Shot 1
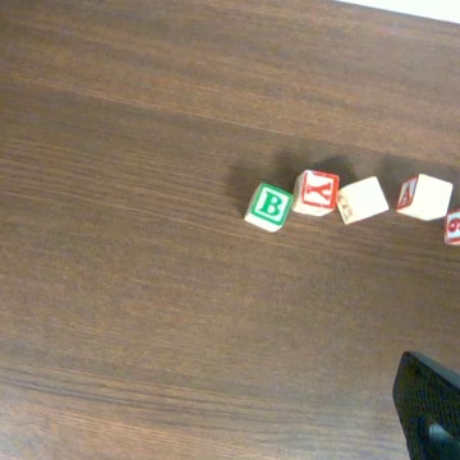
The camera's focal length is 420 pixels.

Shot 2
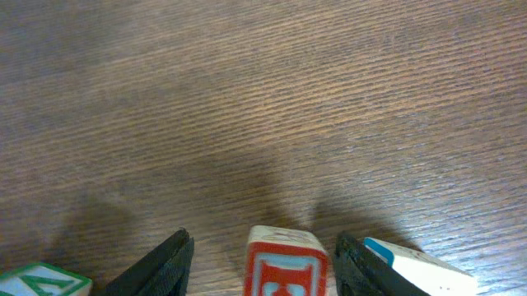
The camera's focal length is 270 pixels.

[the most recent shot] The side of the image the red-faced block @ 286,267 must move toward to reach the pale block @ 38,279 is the left.
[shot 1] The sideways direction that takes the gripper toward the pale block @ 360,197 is right.
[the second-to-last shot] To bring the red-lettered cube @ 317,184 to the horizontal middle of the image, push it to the left.
